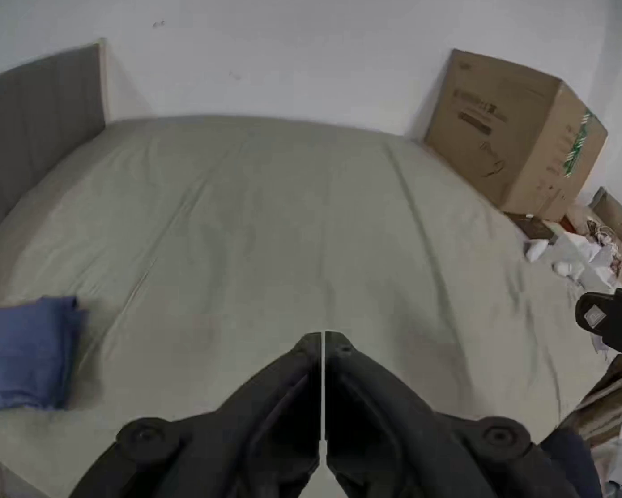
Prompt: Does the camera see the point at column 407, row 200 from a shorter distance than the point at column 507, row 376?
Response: No.

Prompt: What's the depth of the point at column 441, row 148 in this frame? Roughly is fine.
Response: 998 mm.

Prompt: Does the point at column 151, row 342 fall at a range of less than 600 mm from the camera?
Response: Yes.

